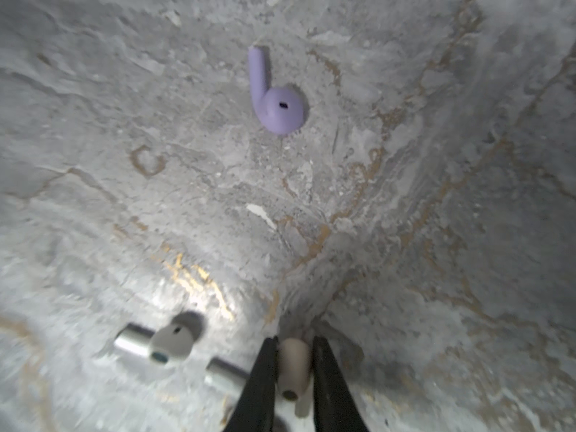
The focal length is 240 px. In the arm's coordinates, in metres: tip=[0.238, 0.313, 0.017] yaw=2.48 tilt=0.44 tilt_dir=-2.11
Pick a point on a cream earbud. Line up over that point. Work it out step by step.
Cream earbud: at (293, 369)
Going straight down, the gripper lands at: (292, 351)
Offset right in the picture ≈ 0.001 m
Offset up in the picture ≈ -0.003 m
Picture right, in the arm's axes = (cos(yaw), sin(yaw)) = (cos(2.48), sin(2.48)) = (-0.789, 0.614)
Picture up, in the arm's axes = (-sin(yaw), cos(yaw)) = (-0.614, -0.789)
Move = offset right * picture right + offset up * picture up = 0.001 * (-0.789, 0.614) + (-0.003) * (-0.614, -0.789) = (0.001, 0.003) m
New position = tip + move = (0.238, 0.313) + (0.001, 0.003) = (0.239, 0.316) m
Distance to move = sqrt(0.001^2 + 0.003^2) = 0.003 m
Lined up already (within 0.02 m)? 0.003 < 0.02, so yes
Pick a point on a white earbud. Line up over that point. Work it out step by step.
White earbud: at (164, 342)
Going straight down, the gripper lands at: (292, 351)
Offset right in the picture ≈ -0.047 m
Offset up in the picture ≈ 0.005 m
Picture right, in the arm's axes = (cos(yaw), sin(yaw)) = (cos(2.48), sin(2.48)) = (-0.789, 0.614)
Picture up, in the arm's axes = (-sin(yaw), cos(yaw)) = (-0.614, -0.789)
Move = offset right * picture right + offset up * picture up = -0.047 * (-0.789, 0.614) + 0.005 * (-0.614, -0.789) = (0.034, -0.033) m
New position = tip + move = (0.238, 0.313) + (0.034, -0.033) = (0.272, 0.280) m
Distance to move = sqrt(0.034^2 + (-0.033)^2) = 0.047 m
Lined up already (within 0.02 m)? 0.047 >= 0.02, so no
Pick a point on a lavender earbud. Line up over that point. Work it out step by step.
Lavender earbud: at (276, 98)
Going straight down, the gripper lands at: (292, 351)
Offset right in the picture ≈ -0.005 m
Offset up in the picture ≈ 0.088 m
Picture right, in the arm's axes = (cos(yaw), sin(yaw)) = (cos(2.48), sin(2.48)) = (-0.789, 0.614)
Picture up, in the arm's axes = (-sin(yaw), cos(yaw)) = (-0.614, -0.789)
Move = offset right * picture right + offset up * picture up = -0.005 * (-0.789, 0.614) + 0.088 * (-0.614, -0.789) = (-0.050, -0.073) m
New position = tip + move = (0.238, 0.313) + (-0.050, -0.073) = (0.188, 0.240) m
Distance to move = sqrt((-0.050)^2 + (-0.073)^2) = 0.088 m
Lined up already (within 0.02 m)? 0.088 >= 0.02, so no
